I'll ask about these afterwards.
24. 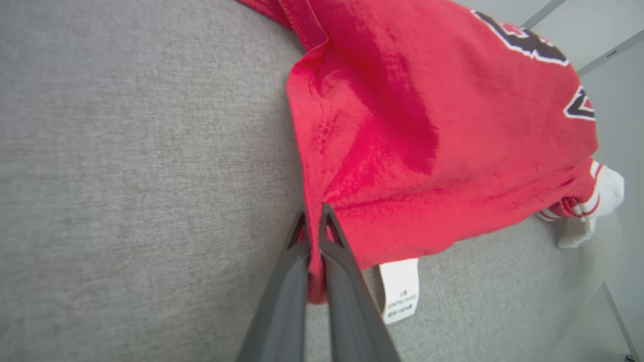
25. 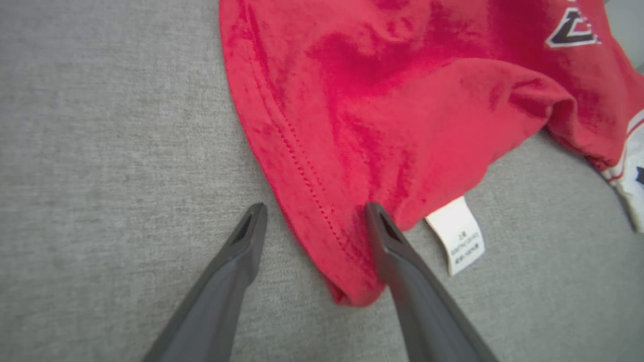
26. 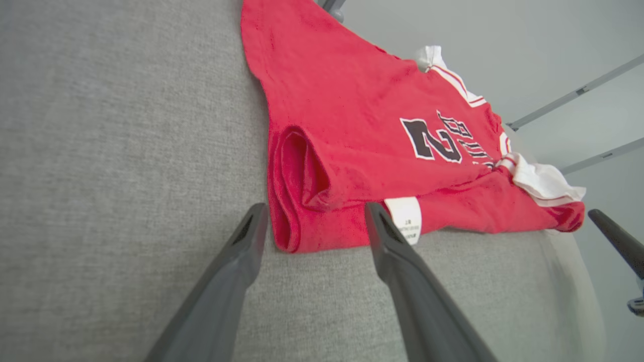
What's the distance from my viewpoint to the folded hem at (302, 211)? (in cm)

Depth: 12.3 cm.

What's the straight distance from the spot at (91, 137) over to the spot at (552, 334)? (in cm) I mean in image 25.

Somewhere around 22.0 cm.

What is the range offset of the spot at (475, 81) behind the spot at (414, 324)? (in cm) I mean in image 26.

By about 76.6 cm.

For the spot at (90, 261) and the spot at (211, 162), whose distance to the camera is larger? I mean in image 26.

The spot at (211, 162), by depth.

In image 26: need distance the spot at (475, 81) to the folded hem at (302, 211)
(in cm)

They're about 94.0 cm apart.

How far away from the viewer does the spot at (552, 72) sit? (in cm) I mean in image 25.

That's 15.6 cm.

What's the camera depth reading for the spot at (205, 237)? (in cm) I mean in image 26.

The camera is 10.3 cm from the spot at (205, 237).

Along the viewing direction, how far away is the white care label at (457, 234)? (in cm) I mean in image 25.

Close to 11.4 cm.

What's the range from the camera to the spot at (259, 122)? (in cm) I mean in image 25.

I'd say 10.3 cm.

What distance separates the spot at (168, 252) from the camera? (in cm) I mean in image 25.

Maybe 8.0 cm.

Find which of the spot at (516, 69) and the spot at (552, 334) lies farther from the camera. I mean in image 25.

The spot at (516, 69) is more distant.

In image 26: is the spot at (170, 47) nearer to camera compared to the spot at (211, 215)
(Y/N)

N

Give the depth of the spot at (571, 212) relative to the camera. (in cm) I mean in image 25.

Roughly 14.9 cm from the viewpoint.

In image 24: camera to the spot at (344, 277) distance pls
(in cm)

Looks like 6.6 cm.

